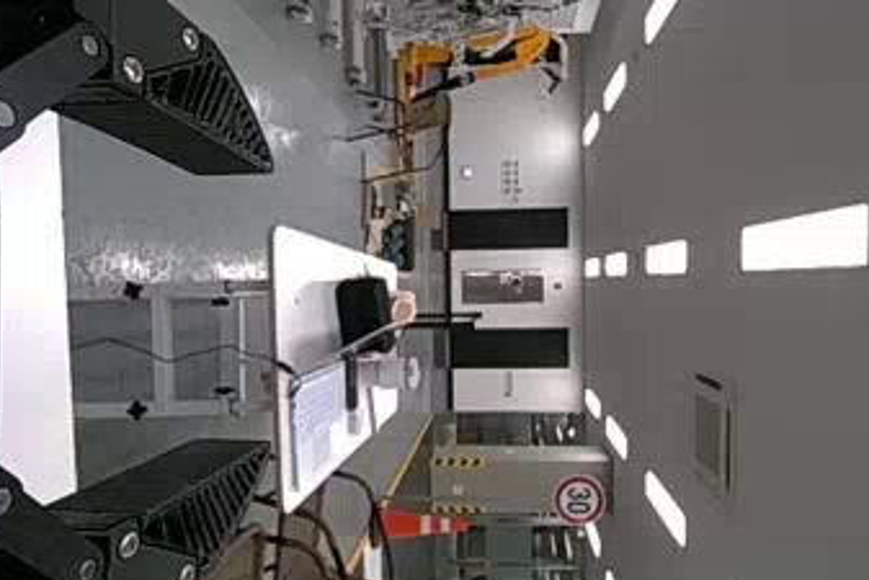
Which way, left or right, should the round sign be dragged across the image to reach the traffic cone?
Left
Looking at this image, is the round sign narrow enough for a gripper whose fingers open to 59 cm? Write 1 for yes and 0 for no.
1
